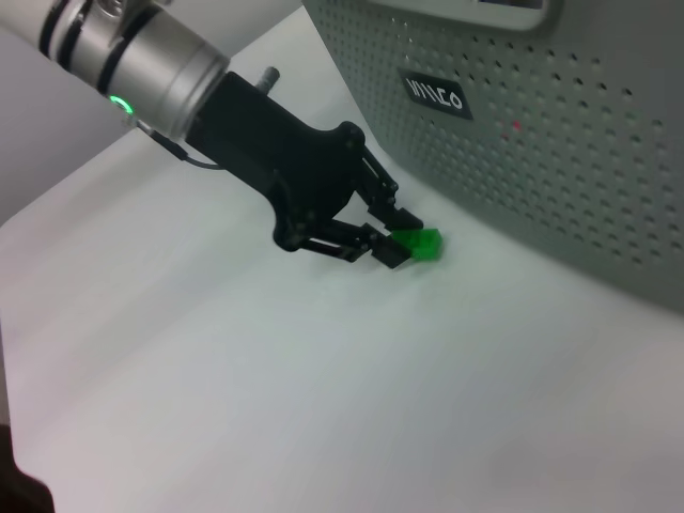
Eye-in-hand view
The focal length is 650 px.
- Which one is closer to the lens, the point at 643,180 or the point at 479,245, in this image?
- the point at 643,180
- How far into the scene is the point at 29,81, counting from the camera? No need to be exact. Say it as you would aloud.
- seven hundred twenty-seven millimetres
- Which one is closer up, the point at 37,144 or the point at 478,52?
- the point at 478,52
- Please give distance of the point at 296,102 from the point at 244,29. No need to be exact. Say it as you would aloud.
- two hundred forty-nine millimetres
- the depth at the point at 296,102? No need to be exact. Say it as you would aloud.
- six hundred two millimetres
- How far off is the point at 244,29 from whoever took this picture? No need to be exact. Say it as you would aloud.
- seven hundred ninety-five millimetres
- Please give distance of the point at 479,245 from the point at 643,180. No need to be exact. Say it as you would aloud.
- one hundred forty-three millimetres
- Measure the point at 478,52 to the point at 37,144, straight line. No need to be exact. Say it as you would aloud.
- six hundred fifty-seven millimetres
